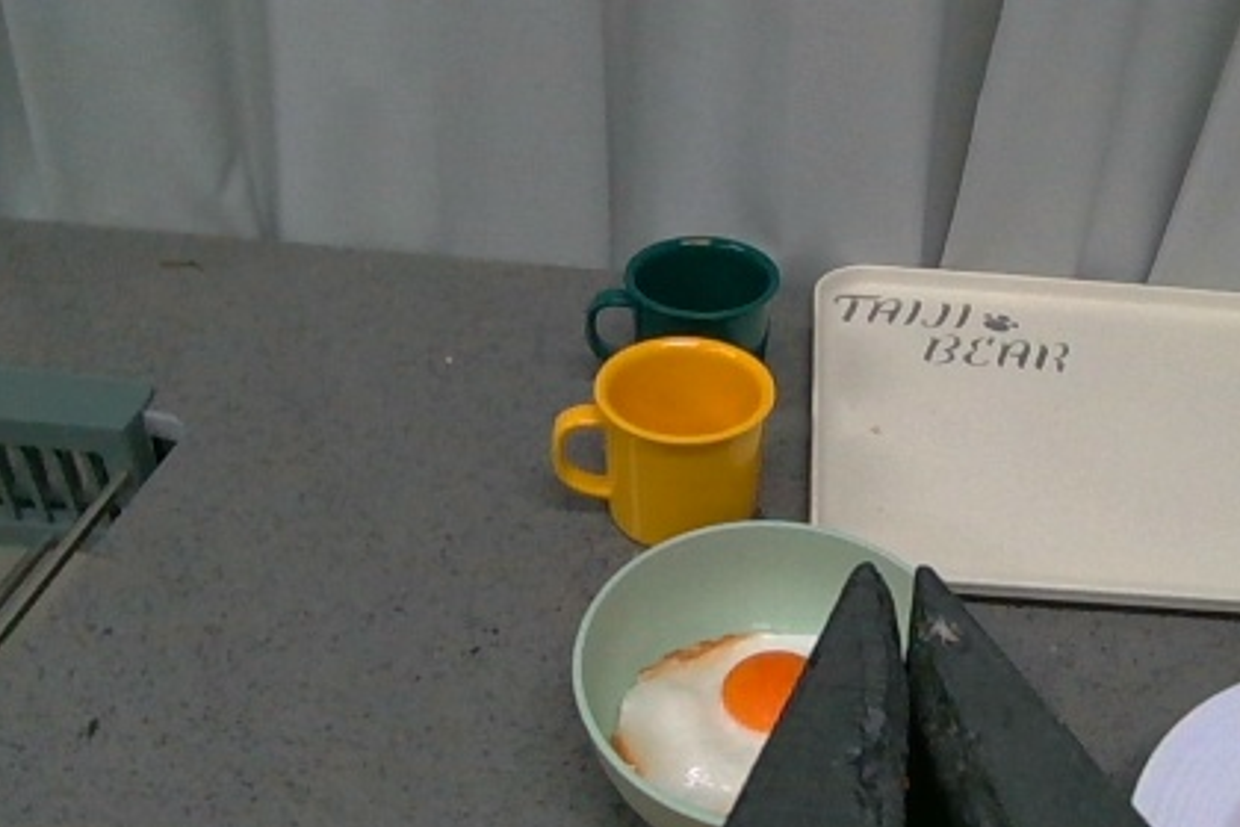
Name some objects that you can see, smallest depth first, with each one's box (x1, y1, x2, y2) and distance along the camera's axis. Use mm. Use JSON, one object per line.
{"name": "fried egg", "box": [614, 632, 818, 815], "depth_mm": 400}
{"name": "yellow mug", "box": [549, 337, 776, 546], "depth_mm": 527}
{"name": "dark green mug", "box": [585, 236, 779, 360], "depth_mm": 605}

